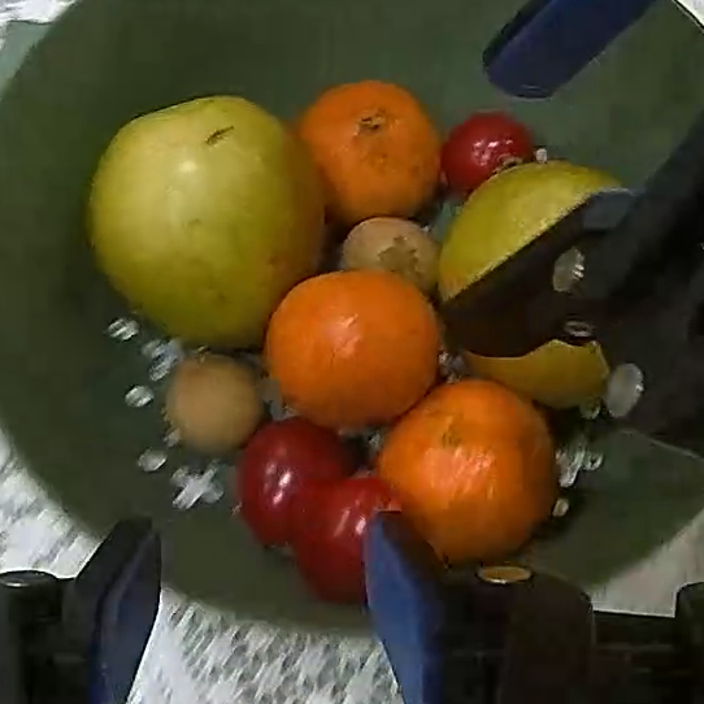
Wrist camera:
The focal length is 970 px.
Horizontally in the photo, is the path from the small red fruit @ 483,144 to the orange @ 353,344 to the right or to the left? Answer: left
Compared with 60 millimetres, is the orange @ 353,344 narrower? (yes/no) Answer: yes
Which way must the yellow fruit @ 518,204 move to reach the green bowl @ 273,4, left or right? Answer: left
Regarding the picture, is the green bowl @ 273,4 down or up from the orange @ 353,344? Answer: up
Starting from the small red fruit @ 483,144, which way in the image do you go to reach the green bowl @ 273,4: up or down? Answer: up
